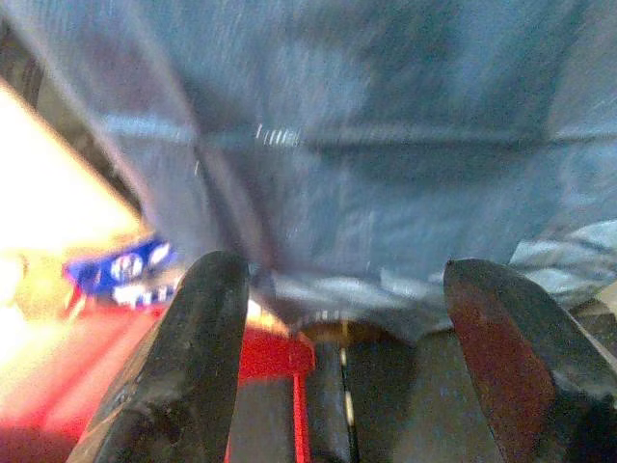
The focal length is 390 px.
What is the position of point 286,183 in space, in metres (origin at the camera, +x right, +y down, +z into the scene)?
(-0.021, -0.034, 0.295)

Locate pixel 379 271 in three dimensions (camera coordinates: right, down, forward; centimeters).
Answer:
(6.5, 4.3, 38.8)

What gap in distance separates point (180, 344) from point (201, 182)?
26.8 cm

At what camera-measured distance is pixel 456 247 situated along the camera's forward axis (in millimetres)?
346

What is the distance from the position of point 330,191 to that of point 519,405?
23.7 cm

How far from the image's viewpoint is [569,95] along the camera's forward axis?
0.219 metres

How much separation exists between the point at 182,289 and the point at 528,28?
204 mm

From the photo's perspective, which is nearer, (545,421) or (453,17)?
(545,421)

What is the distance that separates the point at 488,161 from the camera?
0.856ft

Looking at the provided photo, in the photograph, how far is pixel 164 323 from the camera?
0.068 metres

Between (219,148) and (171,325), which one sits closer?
(171,325)

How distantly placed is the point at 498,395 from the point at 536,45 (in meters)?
0.190

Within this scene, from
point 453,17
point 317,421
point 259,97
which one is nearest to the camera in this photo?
point 453,17

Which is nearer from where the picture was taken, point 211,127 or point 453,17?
point 453,17

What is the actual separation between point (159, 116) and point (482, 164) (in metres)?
0.221

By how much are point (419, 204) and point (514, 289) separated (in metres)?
0.229

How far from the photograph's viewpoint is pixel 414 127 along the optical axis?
9.46 inches

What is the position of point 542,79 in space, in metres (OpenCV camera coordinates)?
(0.124, -0.081, 0.211)

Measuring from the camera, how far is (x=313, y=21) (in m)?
0.192

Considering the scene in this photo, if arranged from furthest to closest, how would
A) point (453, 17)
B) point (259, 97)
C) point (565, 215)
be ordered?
point (565, 215)
point (259, 97)
point (453, 17)

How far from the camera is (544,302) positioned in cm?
7.2

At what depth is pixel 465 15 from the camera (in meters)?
0.185

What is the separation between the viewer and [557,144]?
248 mm
